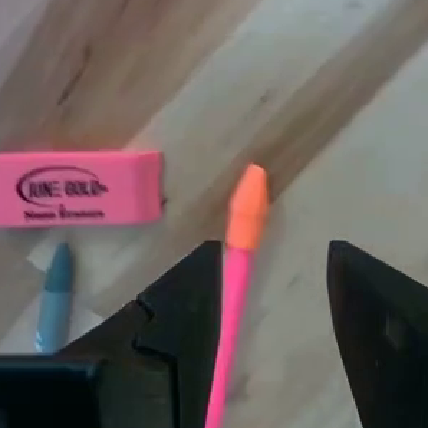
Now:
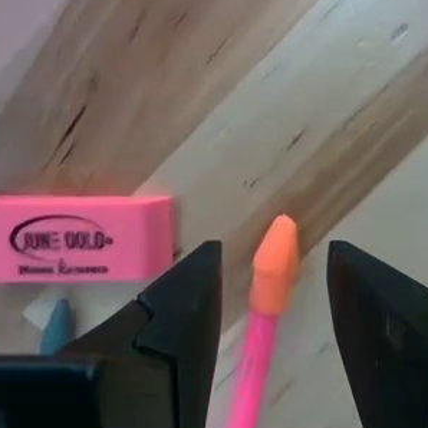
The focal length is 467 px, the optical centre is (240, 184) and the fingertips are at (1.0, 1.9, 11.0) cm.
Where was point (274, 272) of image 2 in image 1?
[249, 213]
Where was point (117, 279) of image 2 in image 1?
[112, 222]
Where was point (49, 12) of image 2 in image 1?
out of view
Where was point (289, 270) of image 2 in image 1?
[261, 212]
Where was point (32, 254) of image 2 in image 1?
[36, 202]
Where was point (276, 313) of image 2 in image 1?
[251, 250]
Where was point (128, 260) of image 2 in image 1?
[122, 206]
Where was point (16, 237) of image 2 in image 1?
[22, 187]
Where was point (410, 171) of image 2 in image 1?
[361, 126]
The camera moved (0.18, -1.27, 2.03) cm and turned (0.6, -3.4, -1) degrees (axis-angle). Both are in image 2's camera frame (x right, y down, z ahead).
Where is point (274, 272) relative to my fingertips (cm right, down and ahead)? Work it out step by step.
Same point in image 1: (249, 213)
Lens distortion: small
Without the rotation = (249, 213) rotated by (-0.6, 3.4, 1) degrees = (276, 218)
Disparity in y = 218 - 272 = -54 px
Pixels from centre = 218 - 184 = 34 px
Depth = (focal length × move down - pixels from centre × move ahead) / disparity = (467 × (-1.27) - 34 × 2.03) / (-54) = (-593.09 - 69.02) / (-54) = -662.11 / (-54) = 12.3 cm
Right of the camera = (x - centre x) × depth / focal length = (274 - 240) × 12.3 / 467 = 0.9 cm
Down from the camera = (y - centre y) × depth / focal length = (272 - 184) × 12.3 / 467 = 2.3 cm
From the fingertips = (right, down, depth) - fingertips = (0.9, 2.3, 12.3) - (1.0, 1.9, 11.0) = (-0.1, 0.4, 1.3) cm
Between the fingers? maybe
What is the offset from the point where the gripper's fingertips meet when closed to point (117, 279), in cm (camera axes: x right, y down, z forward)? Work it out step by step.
Same point in image 1: (112, 222)
Lens distortion: small
Without the rotation = (112, 222) rotated by (-0.6, 3.4, 1) degrees = (141, 224)
Disparity in y = 224 - 279 = -55 px
Pixels from centre = 224 - 184 = 40 px
Depth = (focal length × move down - pixels from centre × move ahead) / disparity = (467 × (-1.27) - 40 × 2.03) / (-55) = (-593.09 - 81.2) / (-55) = -674.29 / (-55) = 12.3 cm
Right of the camera = (x - centre x) × depth / focal length = (117 - 240) × 12.3 / 467 = -3.2 cm
Down from the camera = (y - centre y) × depth / focal length = (279 - 184) × 12.3 / 467 = 2.5 cm
From the fingertips = (right, down, depth) - fingertips = (-3.2, 2.5, 12.3) - (1.0, 1.9, 11.0) = (-4.2, 0.6, 1.3) cm
Between the fingers? maybe
